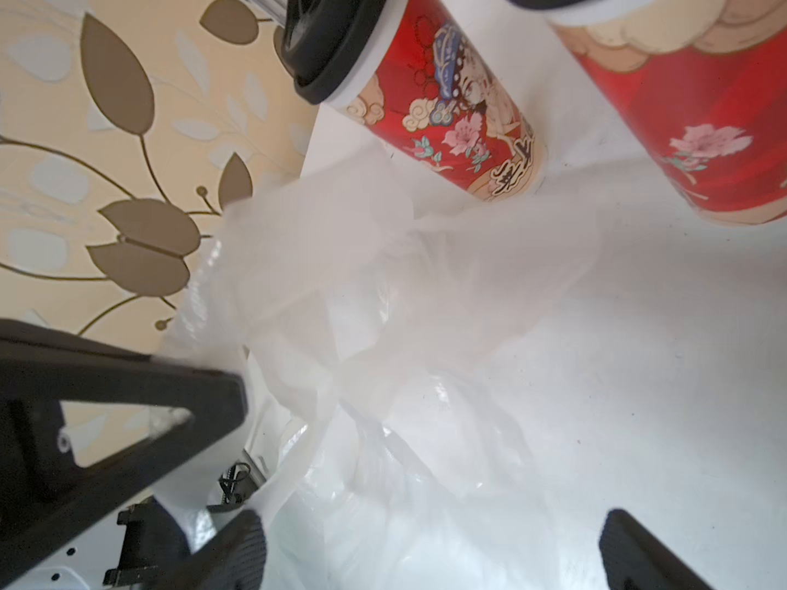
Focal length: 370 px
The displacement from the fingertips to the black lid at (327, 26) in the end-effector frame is 0.048 metres left, 0.126 metres up and 0.142 metres forward.
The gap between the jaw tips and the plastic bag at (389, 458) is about 0.241 metres.
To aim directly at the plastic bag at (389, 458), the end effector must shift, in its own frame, down.
